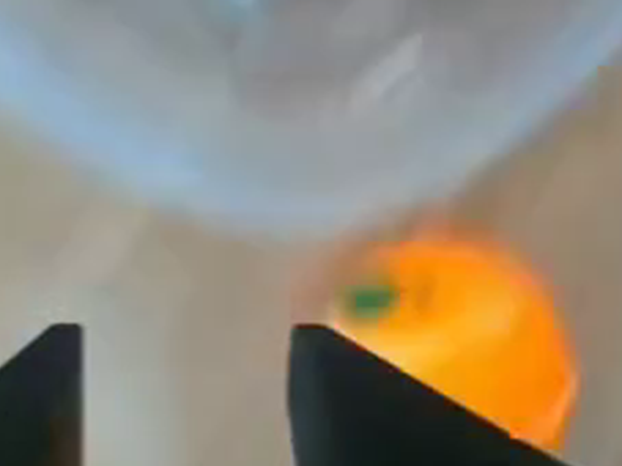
Query: What distance is pixel (x=382, y=272) from the camera at?
(A) 5.0 inches
(B) 2.8 inches
(C) 8.8 inches
Result: C
Query: From the viewpoint of this shot, is pixel (x=253, y=363) under 4 inches away?
(A) No
(B) Yes
Result: A
Query: If I drew a straight line from pixel (x=253, y=363) to pixel (x=513, y=226), how long would it be?
(A) 5.8 inches
(B) 2.8 inches
(C) 4.0 inches
Result: B
Query: Give the 3D distance separating pixel (x=15, y=78) and pixel (x=382, y=272).
(A) 3.9 inches
(B) 5.7 inches
Result: A
Query: the depth at pixel (x=15, y=78)?
(A) 4.4 inches
(B) 7.9 inches
Result: B
